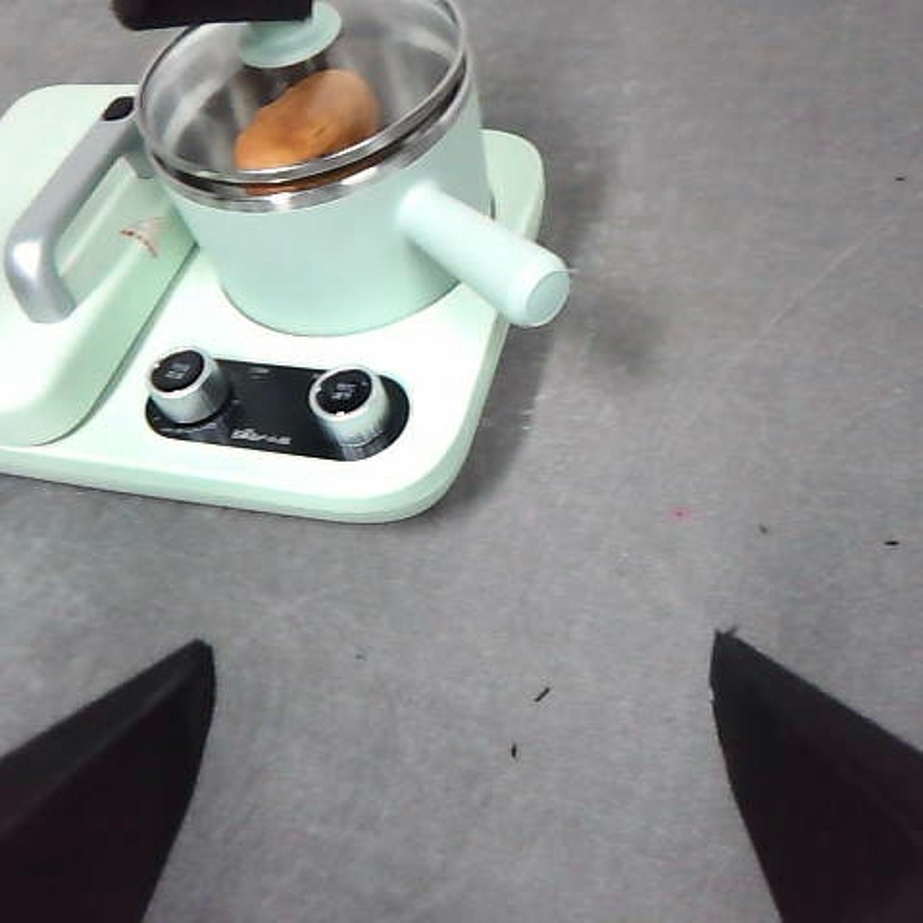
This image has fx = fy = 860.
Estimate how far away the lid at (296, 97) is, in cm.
39.6
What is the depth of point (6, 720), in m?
0.405
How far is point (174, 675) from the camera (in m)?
0.109
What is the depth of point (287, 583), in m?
0.422
